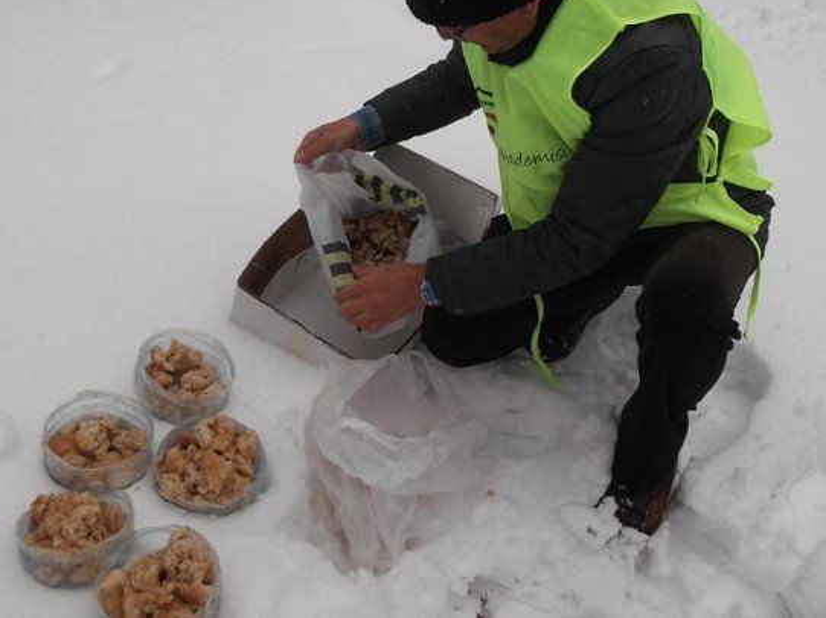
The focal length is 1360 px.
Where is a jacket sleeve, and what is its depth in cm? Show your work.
Pixel: (598, 175)
Edge pixels: (473, 312), (698, 41)
Size in pixels = sqrt((698 - 473)^2 + (312 - 41)^2) = 352 px
Actual size: about 47.9 cm
Depth = focal length * actual size / size in pixels = 1360 * 47.9 / 352 = 185.1 cm
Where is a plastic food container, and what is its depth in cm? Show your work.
Pixel: (76, 559)
Edge pixels: (28, 571), (133, 524)
Size in pixels = sqrt((133 - 28)^2 + (571 - 524)^2) = 115 px
Actual size: about 16.3 cm
Depth = focal length * actual size / size in pixels = 1360 * 16.3 / 115 = 192.8 cm
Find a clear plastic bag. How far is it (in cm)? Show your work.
Pixel: (390, 458)
Edge pixels: (354, 567), (425, 356)
Size in pixels = sqrt((425 - 354)^2 + (567 - 356)^2) = 223 px
Actual size: about 33.5 cm
Depth = focal length * actual size / size in pixels = 1360 * 33.5 / 223 = 204.3 cm
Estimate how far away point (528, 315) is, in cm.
216.1
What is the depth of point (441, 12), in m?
1.79
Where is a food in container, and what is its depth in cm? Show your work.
Pixel: (73, 535)
Edge pixels: (22, 557), (131, 509)
Size in pixels = sqrt((131 - 22)^2 + (557 - 509)^2) = 119 px
Actual size: about 17.1 cm
Depth = focal length * actual size / size in pixels = 1360 * 17.1 / 119 = 195.4 cm
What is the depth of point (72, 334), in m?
2.30
